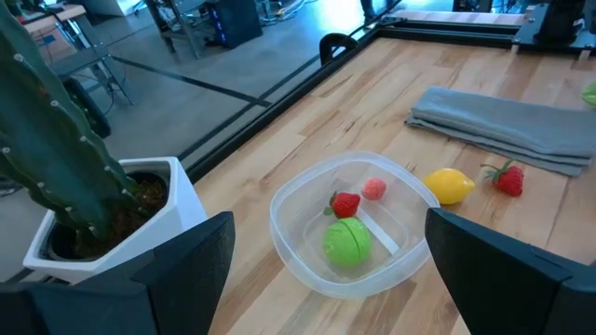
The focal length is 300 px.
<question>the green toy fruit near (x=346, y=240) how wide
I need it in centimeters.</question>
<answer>~4.9 cm.</answer>
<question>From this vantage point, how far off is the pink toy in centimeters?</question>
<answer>~38.6 cm.</answer>
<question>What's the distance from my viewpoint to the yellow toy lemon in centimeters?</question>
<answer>~35.2 cm.</answer>
